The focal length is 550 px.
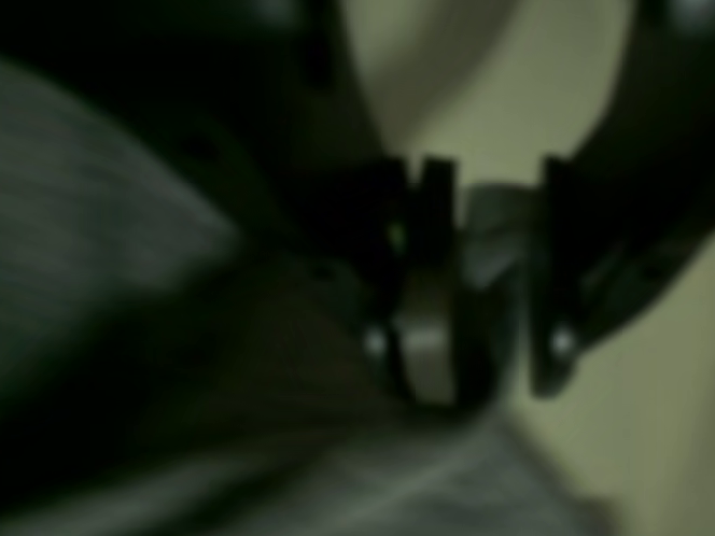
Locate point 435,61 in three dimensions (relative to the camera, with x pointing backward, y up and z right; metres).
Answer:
(-0.200, 0.073, 0.026)

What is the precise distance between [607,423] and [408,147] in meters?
0.21

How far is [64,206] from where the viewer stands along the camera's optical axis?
139 mm

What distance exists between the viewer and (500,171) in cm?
22.4

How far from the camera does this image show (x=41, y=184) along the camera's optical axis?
136mm

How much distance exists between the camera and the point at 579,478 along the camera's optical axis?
0.27 metres

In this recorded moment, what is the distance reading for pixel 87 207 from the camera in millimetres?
141

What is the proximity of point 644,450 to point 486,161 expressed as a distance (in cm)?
23.0

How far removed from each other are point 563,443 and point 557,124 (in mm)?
161

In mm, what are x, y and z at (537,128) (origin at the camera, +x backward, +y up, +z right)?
(-239, 63, 78)

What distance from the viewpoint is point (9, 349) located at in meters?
0.14

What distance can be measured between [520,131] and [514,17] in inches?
1.70

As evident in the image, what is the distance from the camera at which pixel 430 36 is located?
0.20 m

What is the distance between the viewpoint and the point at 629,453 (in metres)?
0.31

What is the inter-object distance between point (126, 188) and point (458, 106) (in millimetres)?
116

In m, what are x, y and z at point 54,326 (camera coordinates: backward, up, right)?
(-0.139, -0.013, -0.062)

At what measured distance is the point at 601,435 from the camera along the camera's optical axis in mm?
290
